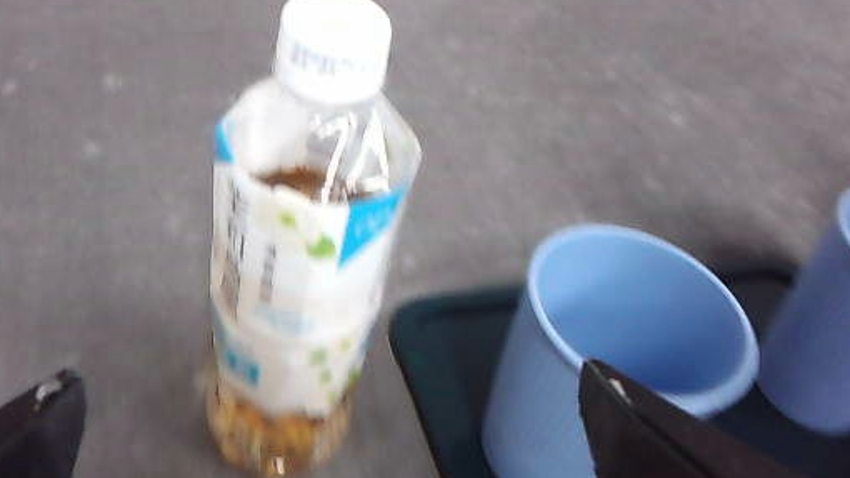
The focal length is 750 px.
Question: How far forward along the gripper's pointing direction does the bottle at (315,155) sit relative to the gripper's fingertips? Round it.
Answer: Something like 9 cm.

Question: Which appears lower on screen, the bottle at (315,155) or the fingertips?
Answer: The fingertips are lower in the picture.

